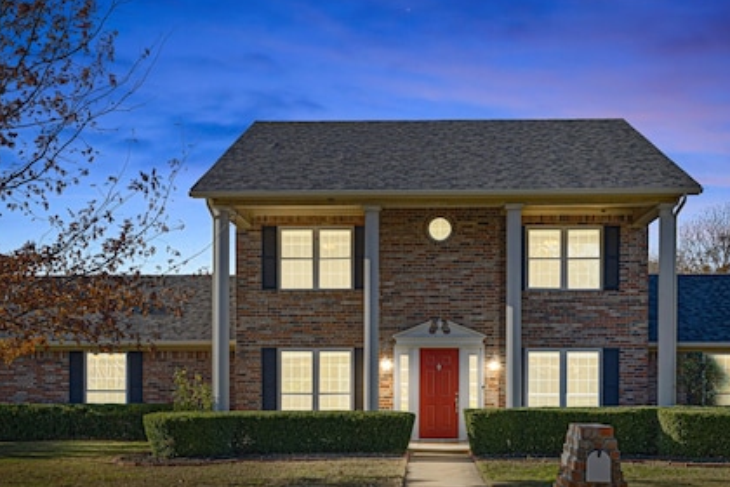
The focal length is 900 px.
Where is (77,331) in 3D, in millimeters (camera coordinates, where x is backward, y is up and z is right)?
(-13404, -1295, -4232)

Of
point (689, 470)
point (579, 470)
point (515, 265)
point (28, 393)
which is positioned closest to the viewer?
point (579, 470)

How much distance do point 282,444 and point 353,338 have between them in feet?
11.5

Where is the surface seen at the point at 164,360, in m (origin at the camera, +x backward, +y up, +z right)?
(-22.58, -2.93, -4.99)

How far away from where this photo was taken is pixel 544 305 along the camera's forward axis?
20.4 meters

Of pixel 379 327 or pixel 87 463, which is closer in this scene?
pixel 87 463

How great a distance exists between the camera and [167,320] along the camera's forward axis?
24142mm

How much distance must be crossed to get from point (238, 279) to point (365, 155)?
4.14m

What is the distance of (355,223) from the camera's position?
2080cm

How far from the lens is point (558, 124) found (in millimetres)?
23101

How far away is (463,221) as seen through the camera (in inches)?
810

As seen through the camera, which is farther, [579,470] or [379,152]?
[379,152]

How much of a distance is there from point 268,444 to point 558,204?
7.96 metres

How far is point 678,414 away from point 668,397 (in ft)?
4.27

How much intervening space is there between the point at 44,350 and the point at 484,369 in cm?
1082

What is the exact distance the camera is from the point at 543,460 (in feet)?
56.5

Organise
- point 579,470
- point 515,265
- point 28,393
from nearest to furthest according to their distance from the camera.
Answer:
point 579,470, point 515,265, point 28,393

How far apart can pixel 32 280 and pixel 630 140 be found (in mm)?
14348

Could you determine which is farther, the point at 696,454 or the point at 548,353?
the point at 548,353

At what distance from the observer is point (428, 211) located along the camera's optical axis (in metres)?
20.6

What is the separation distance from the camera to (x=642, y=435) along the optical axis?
701 inches

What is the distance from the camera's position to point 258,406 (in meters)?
20.7

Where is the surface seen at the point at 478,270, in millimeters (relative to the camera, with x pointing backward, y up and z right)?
(-20444, -614, 2597)
